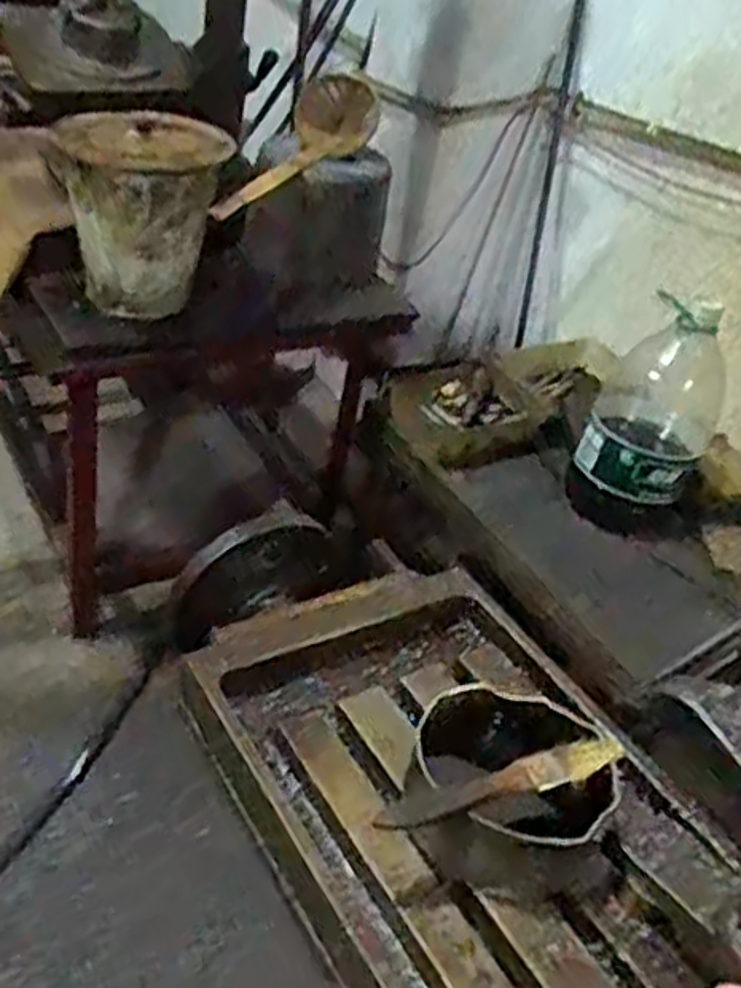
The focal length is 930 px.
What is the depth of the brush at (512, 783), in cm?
49.3
